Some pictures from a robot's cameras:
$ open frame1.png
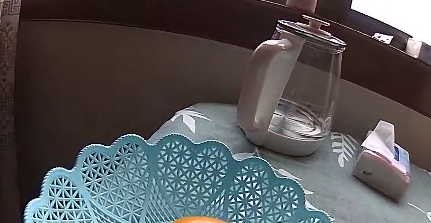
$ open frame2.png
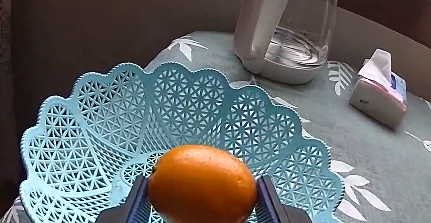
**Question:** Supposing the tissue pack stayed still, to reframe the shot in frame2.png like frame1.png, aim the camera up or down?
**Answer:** up

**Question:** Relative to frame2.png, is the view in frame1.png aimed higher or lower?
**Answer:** higher

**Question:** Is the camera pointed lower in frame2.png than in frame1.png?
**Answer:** yes

